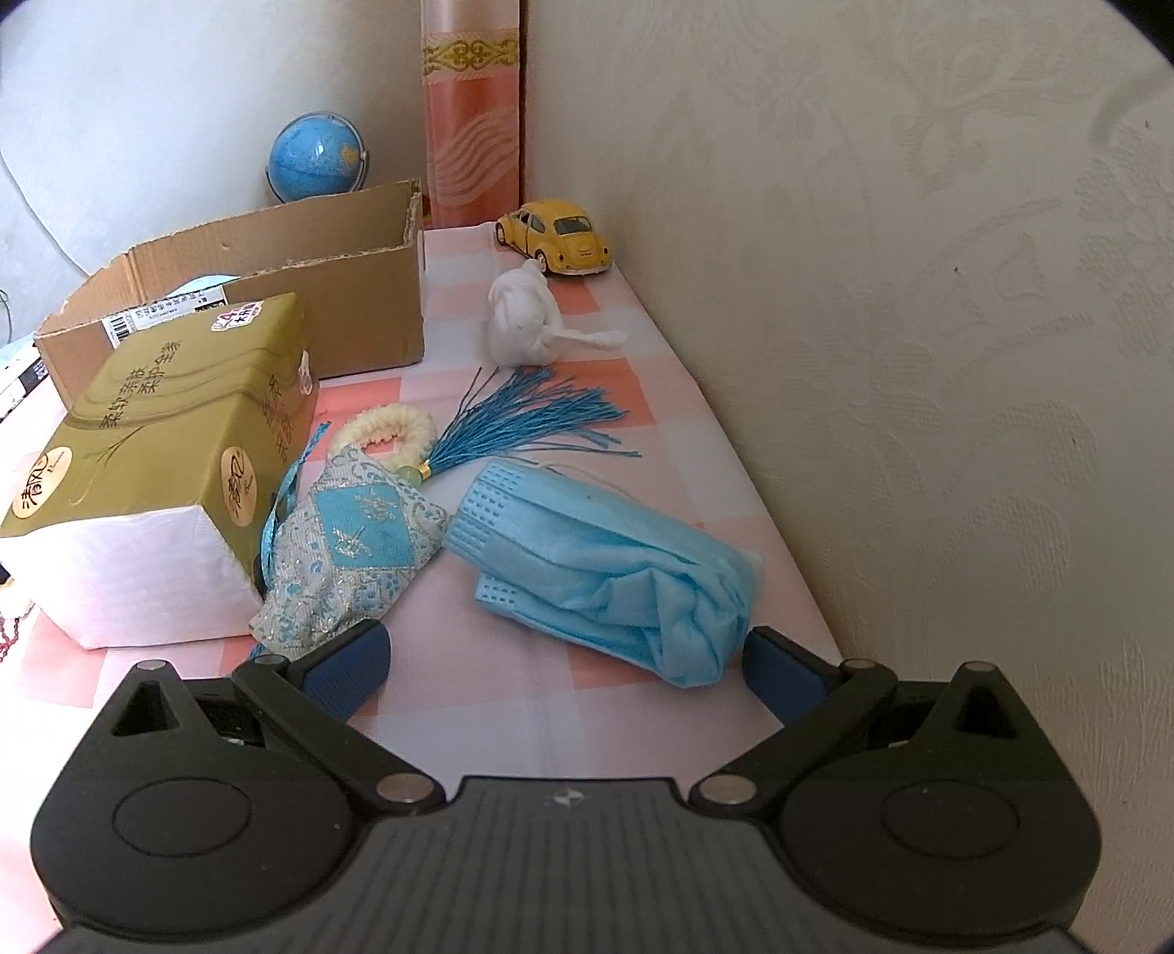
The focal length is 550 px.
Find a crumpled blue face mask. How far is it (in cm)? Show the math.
Location: (608, 569)
Endpoints: (456, 512), (747, 631)
Size in the image = √((747 - 456)² + (631 - 512)²) = 314 px
Actual size ≈ 8.2 cm
Depth = focal length · actual size / size in the image = 550 · 8.2 / 314 = 14.4 cm
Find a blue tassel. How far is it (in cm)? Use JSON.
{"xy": [528, 415], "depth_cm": 22.5}
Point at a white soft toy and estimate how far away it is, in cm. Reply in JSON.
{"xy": [522, 319], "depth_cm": 22.7}
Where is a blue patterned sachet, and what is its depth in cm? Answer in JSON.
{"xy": [351, 555], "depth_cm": 14.7}
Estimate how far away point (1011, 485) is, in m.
0.10
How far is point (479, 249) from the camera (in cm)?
38.5
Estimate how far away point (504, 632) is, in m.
0.15
